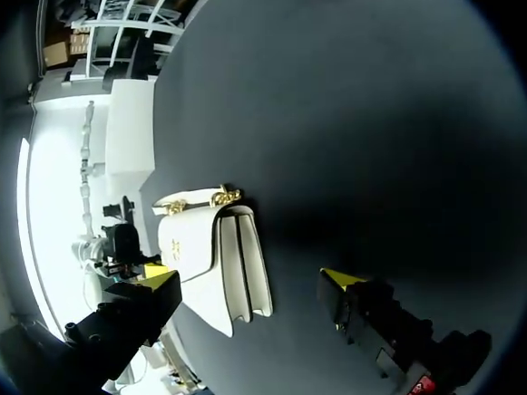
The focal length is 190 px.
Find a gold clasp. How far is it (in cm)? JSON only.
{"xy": [221, 198], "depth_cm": 19.3}
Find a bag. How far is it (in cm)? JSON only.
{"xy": [207, 232], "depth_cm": 16.9}
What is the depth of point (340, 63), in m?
0.106
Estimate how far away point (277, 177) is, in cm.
17.0
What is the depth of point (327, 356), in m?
0.134
